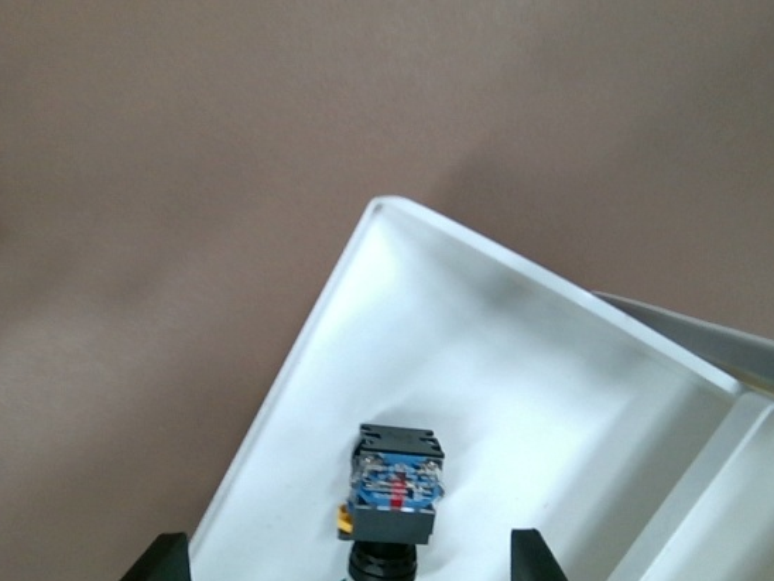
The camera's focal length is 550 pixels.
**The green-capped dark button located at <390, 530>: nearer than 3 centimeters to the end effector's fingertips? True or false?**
false

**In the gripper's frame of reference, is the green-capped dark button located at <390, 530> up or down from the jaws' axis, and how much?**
down: 2.2 centimeters

